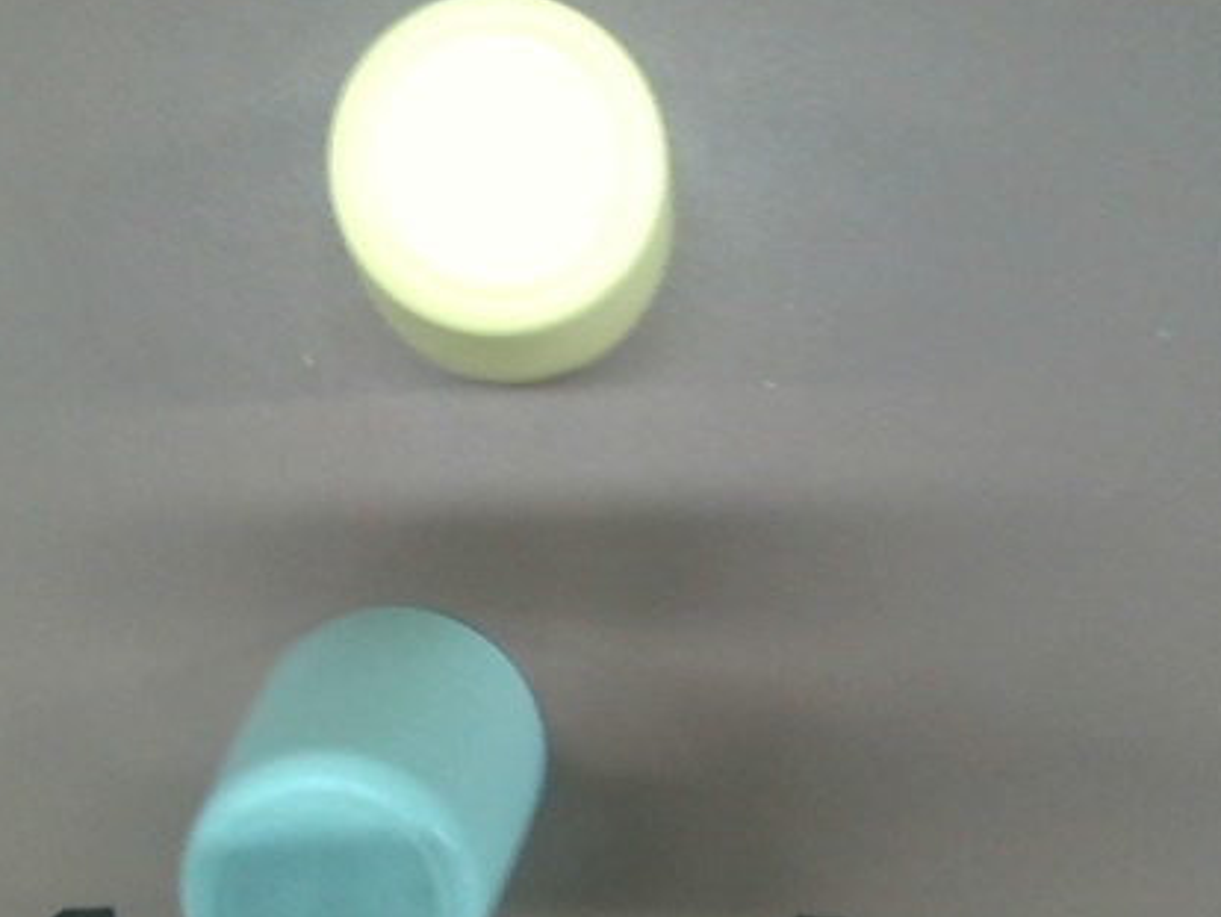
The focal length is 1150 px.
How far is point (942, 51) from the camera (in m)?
0.260
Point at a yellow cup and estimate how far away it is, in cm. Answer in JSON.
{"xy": [502, 178], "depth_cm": 18.7}
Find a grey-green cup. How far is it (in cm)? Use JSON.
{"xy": [364, 830], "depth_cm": 20.3}
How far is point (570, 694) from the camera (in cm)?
28.4
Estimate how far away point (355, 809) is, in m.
0.202
